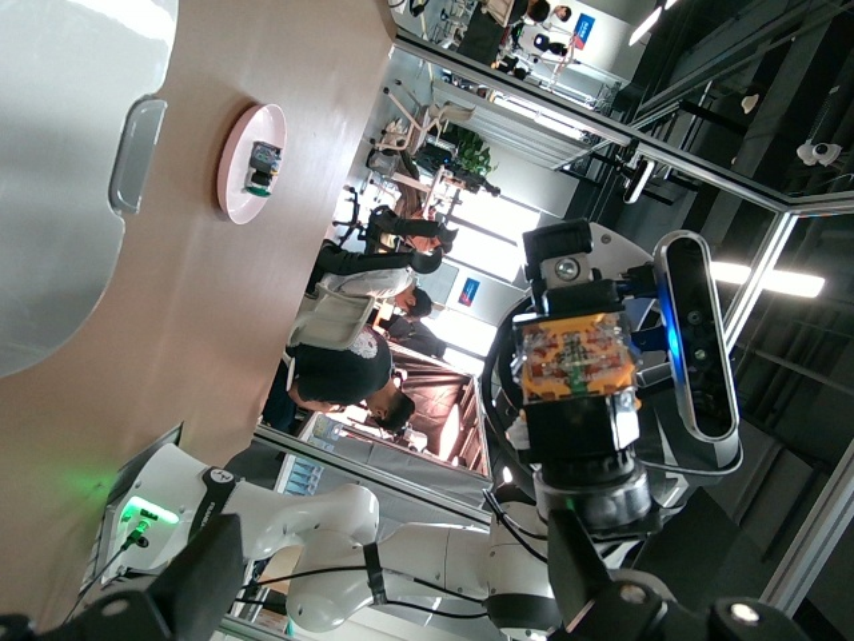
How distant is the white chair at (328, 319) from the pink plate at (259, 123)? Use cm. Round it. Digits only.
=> 156
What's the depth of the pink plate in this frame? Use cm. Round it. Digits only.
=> 73
